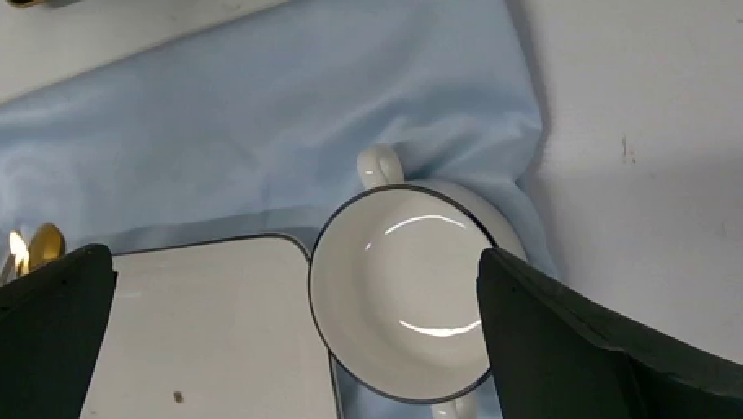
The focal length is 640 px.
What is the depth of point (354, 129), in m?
0.363
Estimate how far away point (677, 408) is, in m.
0.064
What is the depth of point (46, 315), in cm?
11.6
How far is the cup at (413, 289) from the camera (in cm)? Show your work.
True size: about 11.2 cm
Opposite edges: (364, 383), (466, 190)
Size in the image = sqrt((466 - 364)^2 + (383 - 190)^2) = 218 px
Depth = focal length * true size / size in the image = 640 * 11.2 / 218 = 32.9 cm
